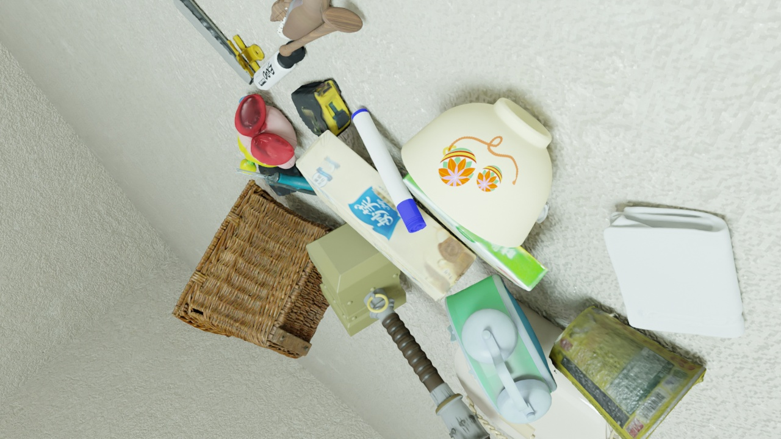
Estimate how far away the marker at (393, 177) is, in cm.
55.8
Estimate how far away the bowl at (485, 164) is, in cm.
41.7
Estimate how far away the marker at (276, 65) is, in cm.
62.5
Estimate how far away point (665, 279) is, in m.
0.398
